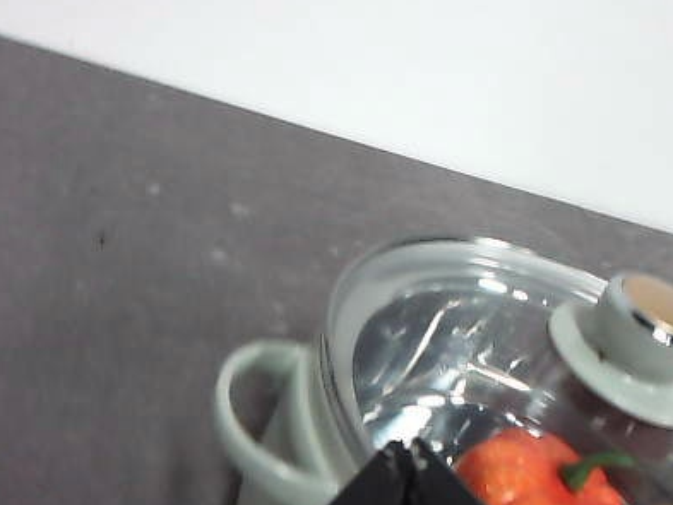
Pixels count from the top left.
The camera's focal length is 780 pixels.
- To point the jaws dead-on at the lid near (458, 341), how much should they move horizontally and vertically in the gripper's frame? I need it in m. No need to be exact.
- Right 0.03 m, then down 0.08 m.
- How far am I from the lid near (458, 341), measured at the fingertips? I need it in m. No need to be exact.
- 0.27 m.
